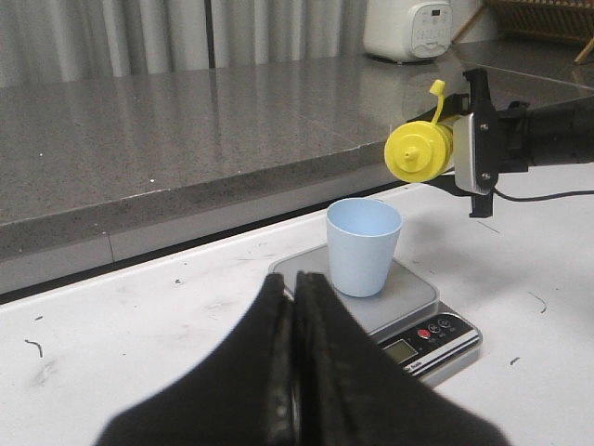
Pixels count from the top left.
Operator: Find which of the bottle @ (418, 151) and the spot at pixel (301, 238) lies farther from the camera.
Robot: My answer is the spot at pixel (301, 238).
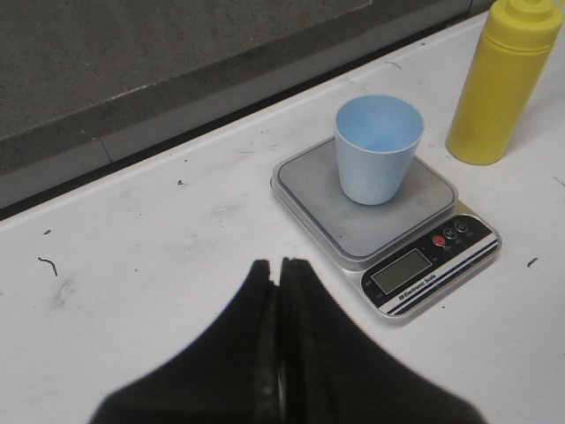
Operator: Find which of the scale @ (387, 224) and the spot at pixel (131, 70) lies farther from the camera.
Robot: My answer is the spot at pixel (131, 70).
